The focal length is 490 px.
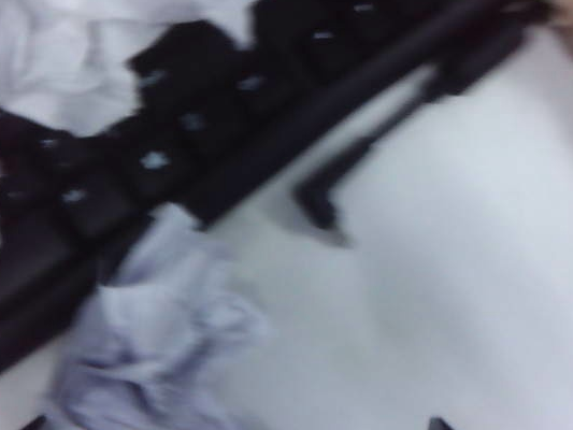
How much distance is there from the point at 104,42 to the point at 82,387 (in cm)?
9.7

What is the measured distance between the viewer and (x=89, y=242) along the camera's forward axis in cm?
15.6

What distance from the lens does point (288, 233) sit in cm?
17.7

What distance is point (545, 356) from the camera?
0.171 meters

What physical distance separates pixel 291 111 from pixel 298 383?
0.093m

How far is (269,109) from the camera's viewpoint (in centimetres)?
16.3

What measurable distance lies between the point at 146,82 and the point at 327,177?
69mm

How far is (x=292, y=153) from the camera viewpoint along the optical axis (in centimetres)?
16.5

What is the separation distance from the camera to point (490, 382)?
169 millimetres

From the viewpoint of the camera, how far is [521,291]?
175mm

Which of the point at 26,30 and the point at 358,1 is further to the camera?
the point at 358,1

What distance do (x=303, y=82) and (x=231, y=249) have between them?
6.4 centimetres

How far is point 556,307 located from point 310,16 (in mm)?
134

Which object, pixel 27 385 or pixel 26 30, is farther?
pixel 27 385

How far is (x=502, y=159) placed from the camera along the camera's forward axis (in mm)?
184

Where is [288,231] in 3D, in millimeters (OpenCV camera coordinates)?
(1, 6, 178)

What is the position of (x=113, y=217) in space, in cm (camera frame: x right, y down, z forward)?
(-5.5, 0.1, 15.6)

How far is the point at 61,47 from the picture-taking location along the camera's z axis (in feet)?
0.440

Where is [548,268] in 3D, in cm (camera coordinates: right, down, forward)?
(9.5, 1.9, 17.7)
